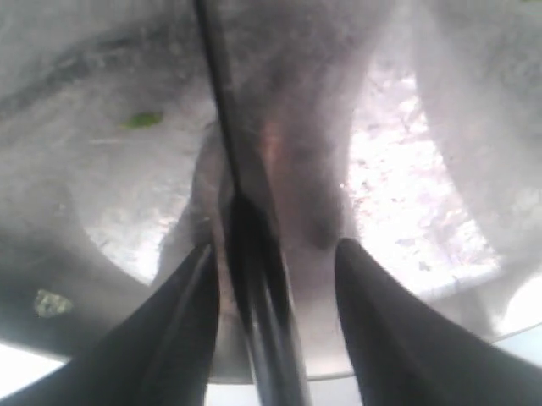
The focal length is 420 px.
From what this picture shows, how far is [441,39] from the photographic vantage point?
83 millimetres

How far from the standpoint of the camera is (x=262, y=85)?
8.5cm

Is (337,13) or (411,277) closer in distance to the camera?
(337,13)

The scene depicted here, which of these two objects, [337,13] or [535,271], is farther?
[535,271]

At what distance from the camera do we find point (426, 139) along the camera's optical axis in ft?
0.32

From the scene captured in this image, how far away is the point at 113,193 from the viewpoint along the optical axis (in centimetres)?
9.6

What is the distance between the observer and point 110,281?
0.365ft

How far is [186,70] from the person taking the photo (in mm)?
81

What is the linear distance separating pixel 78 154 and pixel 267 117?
0.04 meters

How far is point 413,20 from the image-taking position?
3.16 inches

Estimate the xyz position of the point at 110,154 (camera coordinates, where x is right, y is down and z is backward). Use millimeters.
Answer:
(-34, -6, -90)

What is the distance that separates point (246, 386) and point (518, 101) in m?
0.12

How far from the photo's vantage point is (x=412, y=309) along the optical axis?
79mm

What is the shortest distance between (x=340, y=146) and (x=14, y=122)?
0.222 ft

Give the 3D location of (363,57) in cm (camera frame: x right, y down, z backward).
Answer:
(1.9, -2.5, -8.4)

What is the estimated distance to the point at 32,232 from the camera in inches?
3.90

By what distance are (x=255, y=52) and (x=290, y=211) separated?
4.2 centimetres

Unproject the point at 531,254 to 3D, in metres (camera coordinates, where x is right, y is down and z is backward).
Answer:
(0.077, 0.021, -0.124)

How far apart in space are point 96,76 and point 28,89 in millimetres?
13

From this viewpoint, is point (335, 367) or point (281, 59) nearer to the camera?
point (281, 59)

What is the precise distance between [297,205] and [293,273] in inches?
0.96
